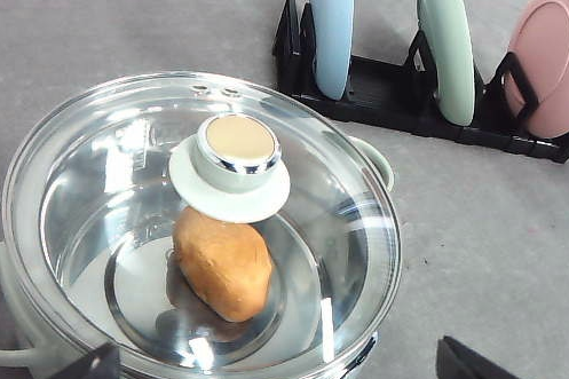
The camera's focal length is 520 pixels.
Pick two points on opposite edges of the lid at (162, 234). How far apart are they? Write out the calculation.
Actual size ≈ 23.6 cm
Edges: (5, 234), (397, 234)
Apparent size = 397 - 5 = 392 px
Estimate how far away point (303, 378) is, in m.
0.28
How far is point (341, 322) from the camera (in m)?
0.32
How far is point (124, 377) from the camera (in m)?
0.25
